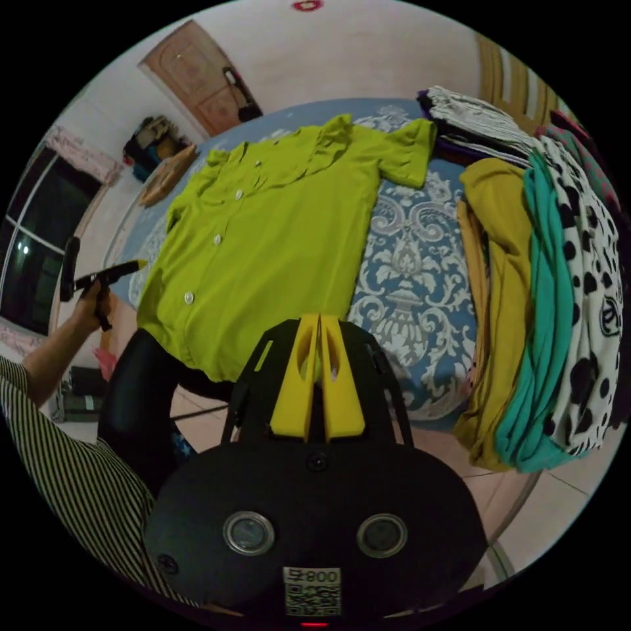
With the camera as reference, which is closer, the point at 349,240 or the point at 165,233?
the point at 349,240

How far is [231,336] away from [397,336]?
275mm

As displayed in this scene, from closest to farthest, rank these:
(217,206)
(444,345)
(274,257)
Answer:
1. (444,345)
2. (274,257)
3. (217,206)

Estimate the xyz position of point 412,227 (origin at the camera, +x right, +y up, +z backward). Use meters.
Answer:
(0.168, 0.165, -0.276)

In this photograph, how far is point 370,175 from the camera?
11.74 inches

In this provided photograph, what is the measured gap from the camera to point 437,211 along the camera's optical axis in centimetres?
26.7

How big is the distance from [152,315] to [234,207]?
403 millimetres

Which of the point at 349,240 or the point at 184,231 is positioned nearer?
the point at 349,240

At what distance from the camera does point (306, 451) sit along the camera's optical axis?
0.048 meters

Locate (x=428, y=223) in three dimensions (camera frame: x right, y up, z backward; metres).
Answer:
(0.200, 0.177, -0.268)

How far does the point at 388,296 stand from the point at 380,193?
226mm

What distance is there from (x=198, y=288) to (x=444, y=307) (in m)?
0.497

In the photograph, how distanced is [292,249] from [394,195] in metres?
0.231

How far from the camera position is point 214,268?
38.3cm

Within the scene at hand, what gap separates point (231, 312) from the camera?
12.47 inches

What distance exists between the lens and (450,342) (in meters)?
0.223

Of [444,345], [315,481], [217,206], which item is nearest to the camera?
[315,481]

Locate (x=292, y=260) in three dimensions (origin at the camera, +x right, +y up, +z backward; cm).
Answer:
(-4.5, 10.9, -31.6)

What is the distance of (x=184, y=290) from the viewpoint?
0.401 metres

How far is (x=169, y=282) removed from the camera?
44.1cm

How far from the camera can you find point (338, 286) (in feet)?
0.879

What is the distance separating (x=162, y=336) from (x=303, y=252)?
0.448 meters

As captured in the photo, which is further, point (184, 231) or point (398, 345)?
point (184, 231)
